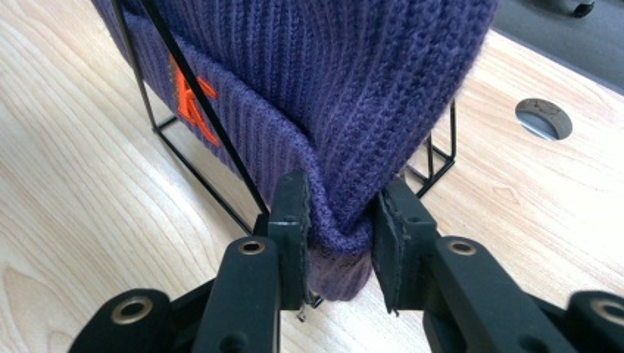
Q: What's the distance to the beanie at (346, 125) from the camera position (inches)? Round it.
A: It's roughly 3 inches from the lens.
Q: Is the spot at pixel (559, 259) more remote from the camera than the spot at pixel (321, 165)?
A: Yes
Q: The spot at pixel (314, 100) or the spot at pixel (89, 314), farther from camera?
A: The spot at pixel (89, 314) is farther.
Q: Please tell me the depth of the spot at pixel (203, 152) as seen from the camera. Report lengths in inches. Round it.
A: It's roughly 10 inches from the lens.
